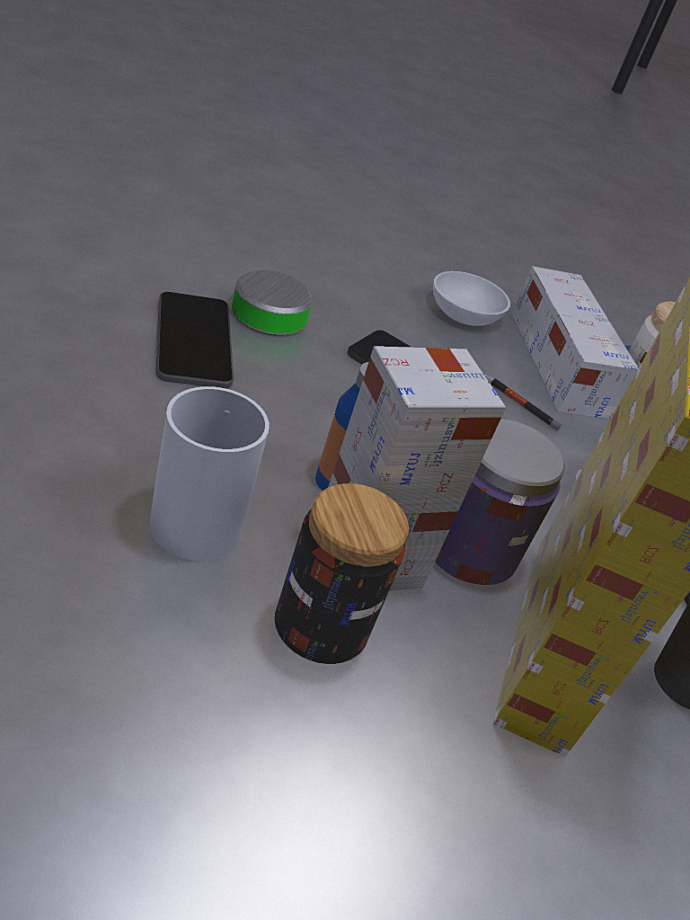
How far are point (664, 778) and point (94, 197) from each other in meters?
0.90

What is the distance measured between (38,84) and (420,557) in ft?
3.35

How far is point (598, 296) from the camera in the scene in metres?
1.24

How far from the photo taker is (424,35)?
2112 mm

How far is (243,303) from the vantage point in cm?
94.4

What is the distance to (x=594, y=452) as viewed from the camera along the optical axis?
2.327 ft

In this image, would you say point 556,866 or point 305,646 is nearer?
point 556,866

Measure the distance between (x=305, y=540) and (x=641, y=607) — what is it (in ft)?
0.71

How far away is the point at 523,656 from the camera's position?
635 mm

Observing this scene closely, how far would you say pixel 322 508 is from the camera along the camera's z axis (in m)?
0.59

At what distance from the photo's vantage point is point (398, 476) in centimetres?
62.4

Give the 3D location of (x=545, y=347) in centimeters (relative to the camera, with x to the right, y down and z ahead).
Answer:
(23.4, -13.1, 103.2)

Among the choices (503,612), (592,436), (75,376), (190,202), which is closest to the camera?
(503,612)

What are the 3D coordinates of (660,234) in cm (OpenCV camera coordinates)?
(53.1, -37.8, 149.2)

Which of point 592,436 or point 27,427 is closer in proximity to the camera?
point 27,427

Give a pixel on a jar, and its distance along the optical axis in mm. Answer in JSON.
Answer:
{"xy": [340, 572], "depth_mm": 578}

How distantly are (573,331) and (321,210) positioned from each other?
42.5 cm

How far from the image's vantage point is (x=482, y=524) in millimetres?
699
